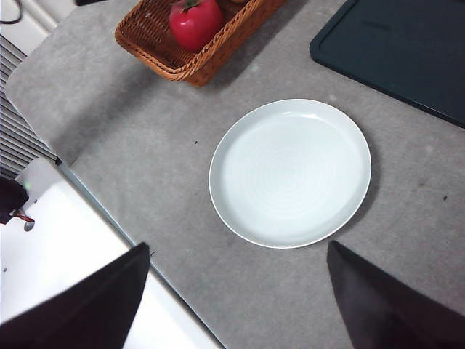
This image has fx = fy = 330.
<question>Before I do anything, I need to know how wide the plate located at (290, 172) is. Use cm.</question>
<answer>18.4cm</answer>
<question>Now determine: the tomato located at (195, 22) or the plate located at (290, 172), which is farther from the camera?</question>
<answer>the tomato</answer>
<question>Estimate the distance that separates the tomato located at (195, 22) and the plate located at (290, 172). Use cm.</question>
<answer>24.7cm</answer>
